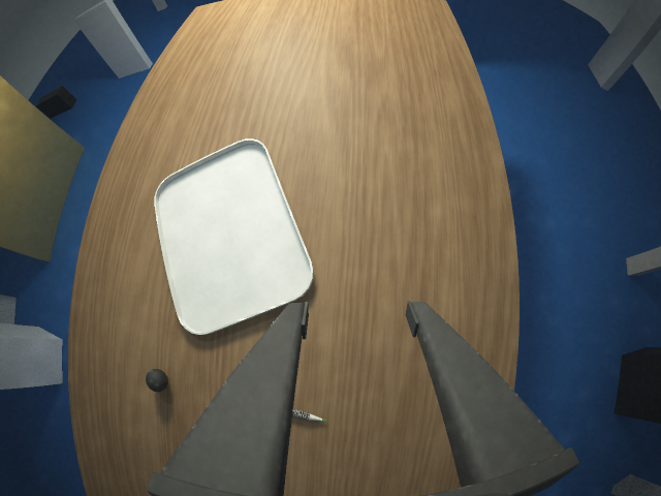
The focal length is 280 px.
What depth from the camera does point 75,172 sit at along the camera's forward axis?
1383 millimetres

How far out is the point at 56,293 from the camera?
45.85 inches

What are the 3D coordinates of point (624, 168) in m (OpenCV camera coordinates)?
(2.273, -0.611, 1.225)

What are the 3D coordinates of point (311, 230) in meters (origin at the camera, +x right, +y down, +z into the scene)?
(-0.030, -0.026, 0.432)

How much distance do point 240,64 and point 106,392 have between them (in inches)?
30.53

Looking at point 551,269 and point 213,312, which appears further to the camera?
point 551,269

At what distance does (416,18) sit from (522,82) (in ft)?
4.87

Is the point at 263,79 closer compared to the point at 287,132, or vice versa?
the point at 287,132

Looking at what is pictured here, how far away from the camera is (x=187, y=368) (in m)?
0.39

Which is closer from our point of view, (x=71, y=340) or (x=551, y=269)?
(x=71, y=340)

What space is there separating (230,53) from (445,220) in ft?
2.12

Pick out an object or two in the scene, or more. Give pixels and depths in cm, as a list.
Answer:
- ball (156, 380): 34.6 cm
- pen (306, 415): 35.3 cm
- tray (229, 239): 43.2 cm

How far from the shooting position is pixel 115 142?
0.51 m

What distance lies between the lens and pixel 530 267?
1.10 m

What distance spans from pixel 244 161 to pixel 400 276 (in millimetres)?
330

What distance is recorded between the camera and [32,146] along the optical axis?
946 millimetres

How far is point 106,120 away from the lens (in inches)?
58.30

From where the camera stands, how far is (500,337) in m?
0.38
